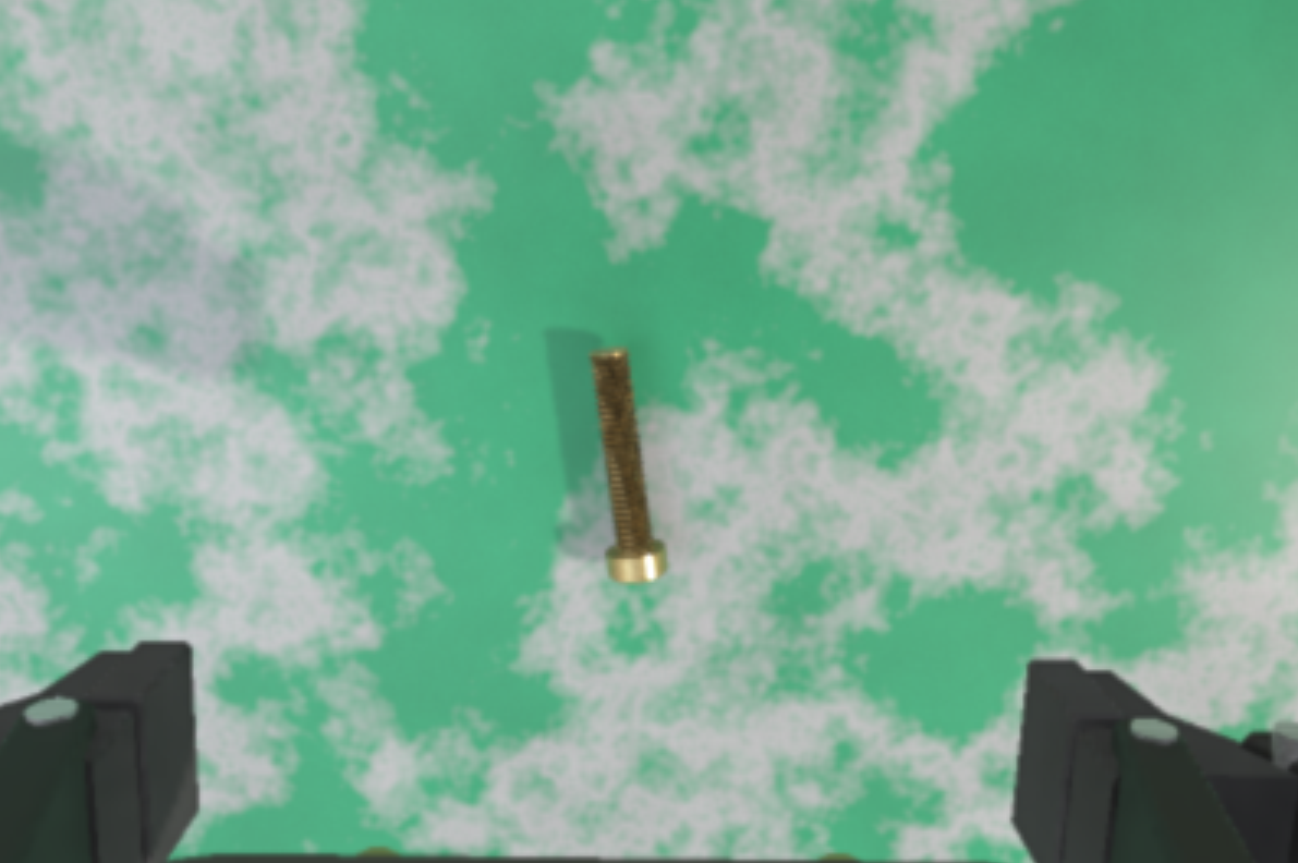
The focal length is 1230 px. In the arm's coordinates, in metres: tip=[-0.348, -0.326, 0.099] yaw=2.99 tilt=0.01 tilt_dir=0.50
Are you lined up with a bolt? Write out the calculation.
Bolt: pixel (626, 472)
Going straight down, the gripper lands at: (623, 499)
Error right in the picture ~ 0.000 m
Error up in the picture ~ 0.006 m
Picture right, in the arm's axes = (cos(yaw), sin(yaw)) = (cos(2.99), sin(2.99)) = (-0.989, 0.151)
Picture up, in the arm's axes = (-sin(yaw), cos(yaw)) = (-0.151, -0.989)
Move = error right * picture right + error up * picture up = 0.000 * (-0.989, 0.151) + 0.006 * (-0.151, -0.989) = (-0.001, -0.006) m
New position = tip + move = (-0.348, -0.326) + (-0.001, -0.006) = (-0.349, -0.332) m
Length of the move = sqrt((-0.001)**2 + (-0.006)**2) = 0.006 m
Lined up (within 0.02 m)? 0.006 < 0.02, so yes
